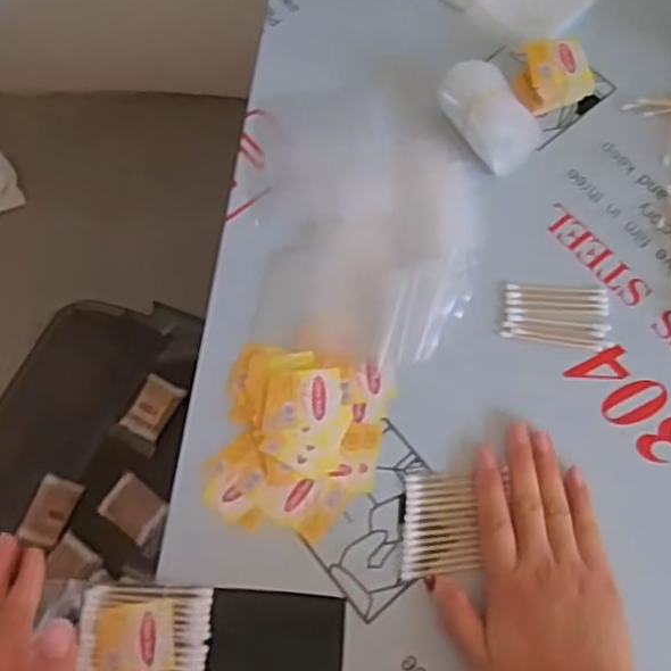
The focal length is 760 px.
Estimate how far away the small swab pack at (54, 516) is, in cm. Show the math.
Edges: (65, 479), (32, 546)
Actual size: about 8.6 cm
Apparent size = sqrt((65 - 32)^2 + (546 - 479)^2) = 75 px
Distance = focal length * actual size / apparent size = 760 * 8.6 / 75 = 87.1 cm
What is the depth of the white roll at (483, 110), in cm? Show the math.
Edges: (453, 66), (525, 161)
Actual size: about 9.1 cm
Apparent size = sqrt((525 - 453)^2 + (161 - 66)^2) = 119 px
Distance = focal length * actual size / apparent size = 760 * 9.1 / 119 = 58.1 cm
